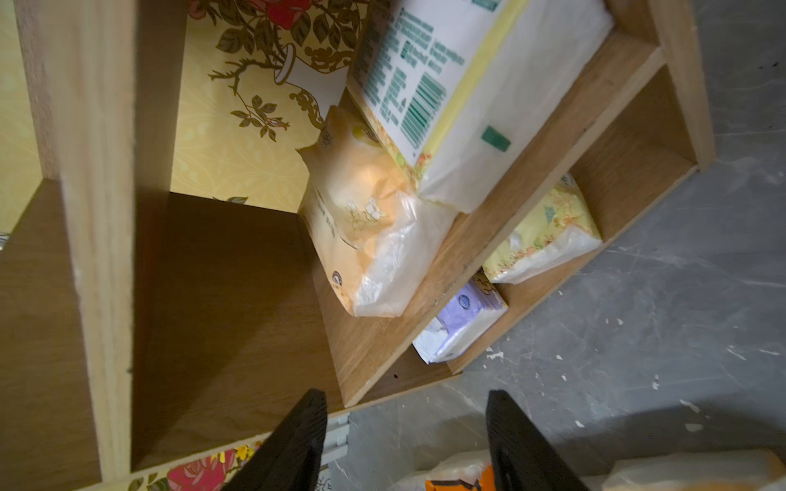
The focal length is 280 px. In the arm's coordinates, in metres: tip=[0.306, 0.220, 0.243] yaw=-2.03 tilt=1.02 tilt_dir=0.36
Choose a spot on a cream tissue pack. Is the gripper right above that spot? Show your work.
Cream tissue pack: at (362, 221)
Where the gripper would land: (610, 338)
Gap right in the picture ≈ -0.058 m
Gap up in the picture ≈ 0.074 m
Picture right, in the arm's axes = (cos(yaw), sin(yaw)) = (cos(-2.03), sin(-2.03)) = (-0.443, -0.896)
Picture up, in the arm's axes = (-sin(yaw), cos(yaw)) = (0.896, -0.443)
Move = gap right * picture right + gap up * picture up = -0.058 * (-0.443, -0.896) + 0.074 * (0.896, -0.443) = (0.092, 0.019) m
Goal = tip + move = (0.306, 0.220) + (0.092, 0.019) = (0.398, 0.239) m
Length of the move = sqrt(0.092^2 + 0.019^2) = 0.094 m
Lined up (within 0.02 m)? 0.094 >= 0.02, so no
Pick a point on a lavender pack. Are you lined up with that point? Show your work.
Lavender pack: at (463, 323)
Where the gripper would land: (610, 338)
Gap right in the picture ≈ -0.105 m
Gap up in the picture ≈ 0.009 m
Picture right, in the arm's axes = (cos(yaw), sin(yaw)) = (cos(-2.03), sin(-2.03)) = (-0.443, -0.896)
Picture up, in the arm's axes = (-sin(yaw), cos(yaw)) = (0.896, -0.443)
Move = gap right * picture right + gap up * picture up = -0.105 * (-0.443, -0.896) + 0.009 * (0.896, -0.443) = (0.055, 0.090) m
Goal = tip + move = (0.306, 0.220) + (0.055, 0.090) = (0.361, 0.310) m
Length of the move = sqrt(0.055^2 + 0.090^2) = 0.105 m
Lined up (within 0.02 m)? 0.105 >= 0.02, so no
